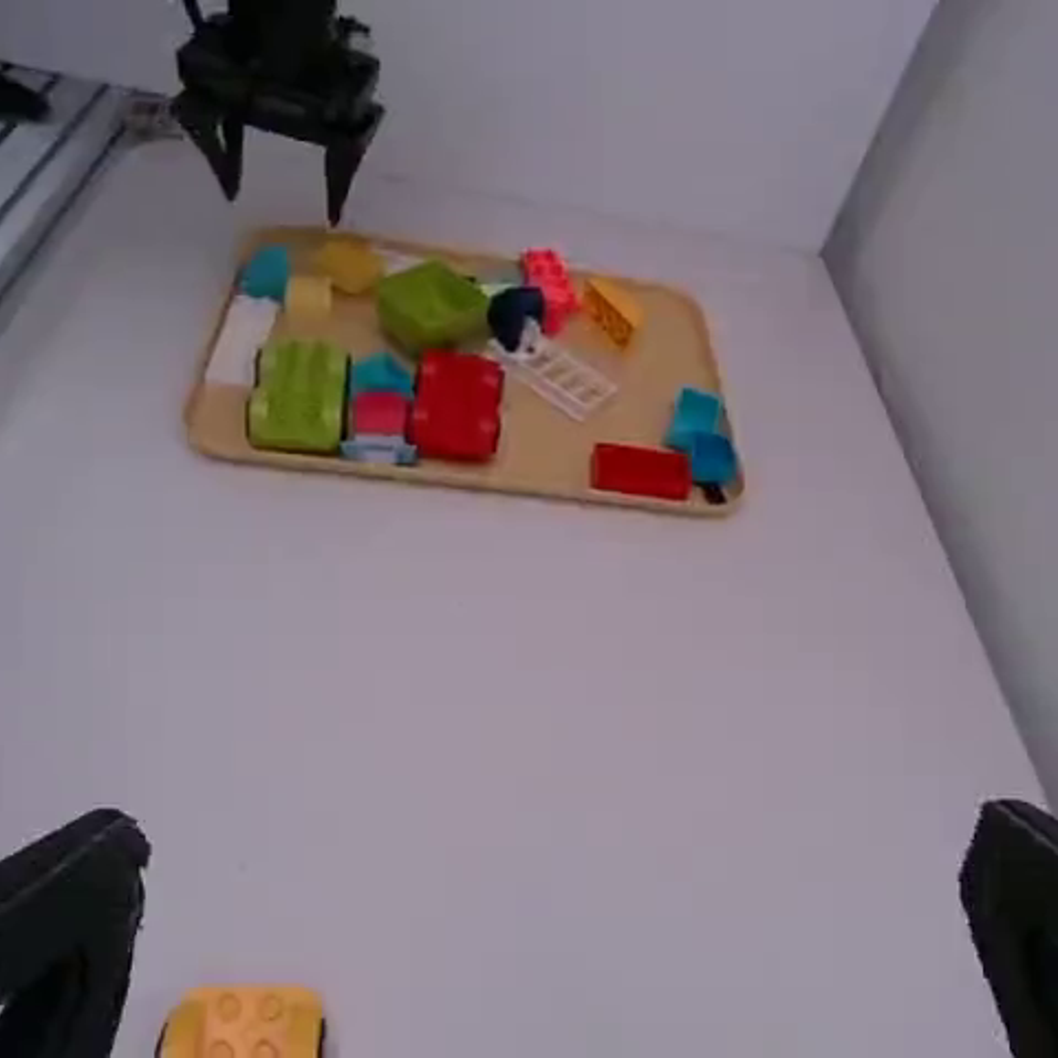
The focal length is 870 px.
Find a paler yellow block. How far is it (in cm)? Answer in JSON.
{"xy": [225, 1019], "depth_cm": 32.7}
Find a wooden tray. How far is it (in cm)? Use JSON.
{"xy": [543, 457], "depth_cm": 59.4}
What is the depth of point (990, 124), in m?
0.664
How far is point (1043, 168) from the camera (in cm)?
60.0
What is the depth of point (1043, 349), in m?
0.581
